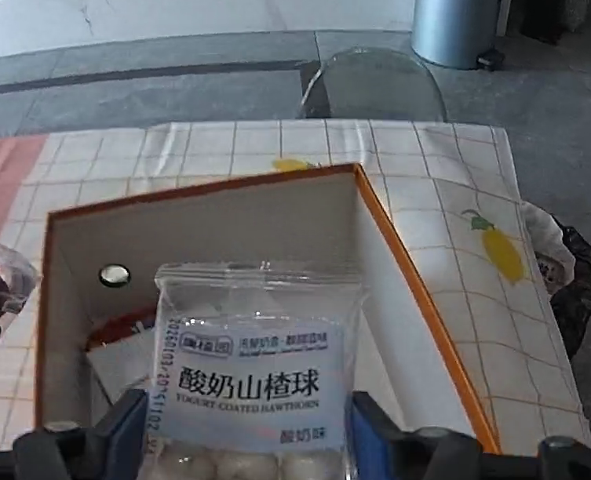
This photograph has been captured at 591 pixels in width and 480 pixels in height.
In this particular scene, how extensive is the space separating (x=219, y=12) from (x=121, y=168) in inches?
49.37

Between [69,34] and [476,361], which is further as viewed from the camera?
[69,34]

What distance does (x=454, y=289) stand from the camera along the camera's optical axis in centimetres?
45.7

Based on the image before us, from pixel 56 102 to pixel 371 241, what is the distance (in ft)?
4.398

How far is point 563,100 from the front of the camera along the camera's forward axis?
4.833ft

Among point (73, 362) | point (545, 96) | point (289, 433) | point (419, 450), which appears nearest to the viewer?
point (419, 450)

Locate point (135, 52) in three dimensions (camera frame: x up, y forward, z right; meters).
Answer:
(0.569, 1.661, -0.472)

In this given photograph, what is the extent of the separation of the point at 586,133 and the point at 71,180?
4.183ft

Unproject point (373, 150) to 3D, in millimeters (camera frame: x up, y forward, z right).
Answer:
(90, 591, 79)

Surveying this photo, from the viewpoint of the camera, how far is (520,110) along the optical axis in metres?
1.425

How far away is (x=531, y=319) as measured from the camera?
47.9 centimetres

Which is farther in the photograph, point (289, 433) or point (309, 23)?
point (309, 23)

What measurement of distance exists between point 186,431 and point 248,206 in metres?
0.274

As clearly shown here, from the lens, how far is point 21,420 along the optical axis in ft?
1.220

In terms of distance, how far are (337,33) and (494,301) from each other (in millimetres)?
1428

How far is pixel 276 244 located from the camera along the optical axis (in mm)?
427

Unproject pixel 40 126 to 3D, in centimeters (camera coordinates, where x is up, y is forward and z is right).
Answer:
(29.6, 138.4, -64.5)

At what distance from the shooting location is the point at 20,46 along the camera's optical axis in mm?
1678

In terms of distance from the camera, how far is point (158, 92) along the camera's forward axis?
1.485 meters

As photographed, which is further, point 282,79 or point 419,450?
point 282,79

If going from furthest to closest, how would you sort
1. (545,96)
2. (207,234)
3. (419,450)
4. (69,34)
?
(69,34)
(545,96)
(207,234)
(419,450)

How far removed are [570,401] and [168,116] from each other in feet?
3.890

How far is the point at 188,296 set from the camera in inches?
5.95
